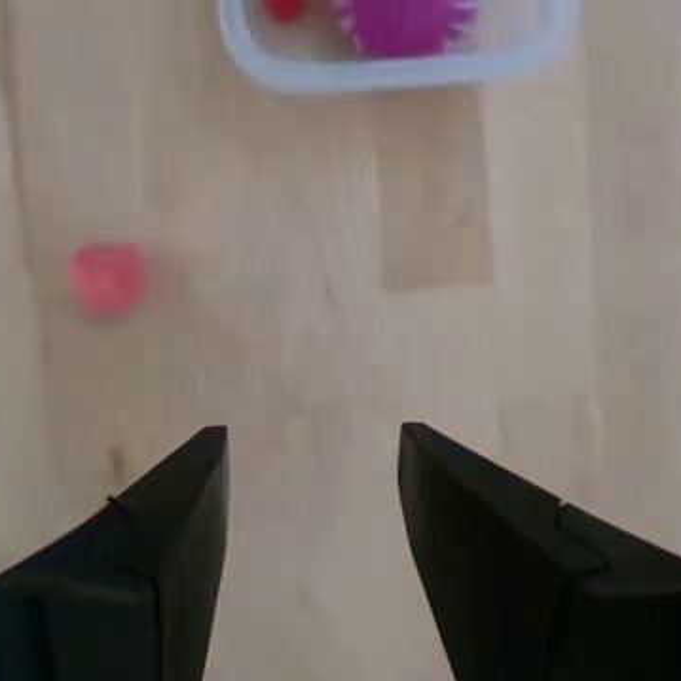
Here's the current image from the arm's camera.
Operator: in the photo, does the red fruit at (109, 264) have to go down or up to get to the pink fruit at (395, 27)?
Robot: up
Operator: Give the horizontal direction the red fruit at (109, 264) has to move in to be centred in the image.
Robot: right
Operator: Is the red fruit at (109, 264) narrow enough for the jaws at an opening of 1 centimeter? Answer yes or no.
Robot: no
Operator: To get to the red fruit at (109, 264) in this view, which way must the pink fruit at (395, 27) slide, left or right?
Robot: left
